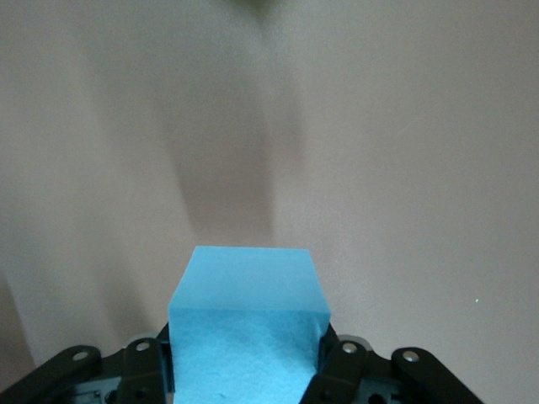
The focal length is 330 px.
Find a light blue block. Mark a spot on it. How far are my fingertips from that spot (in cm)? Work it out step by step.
Where the fingertips would meet: at (251, 328), depth ≈ 16.4 cm
Light blue block: at (249, 311), depth ≈ 11.3 cm
Ahead = object depth - fingertip depth = 11.3 - 16.4 = -5.1 cm
Right of the fingertips ≈ 0.3 cm
Down from the fingertips ≈ -2.5 cm
Straight-line distance = √(ahead² + right² + down²) = √((-5.1)² + 0.3² + (-2.5)²) = 5.7 cm
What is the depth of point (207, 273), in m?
0.139
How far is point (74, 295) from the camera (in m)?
0.275
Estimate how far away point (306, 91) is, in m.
0.239
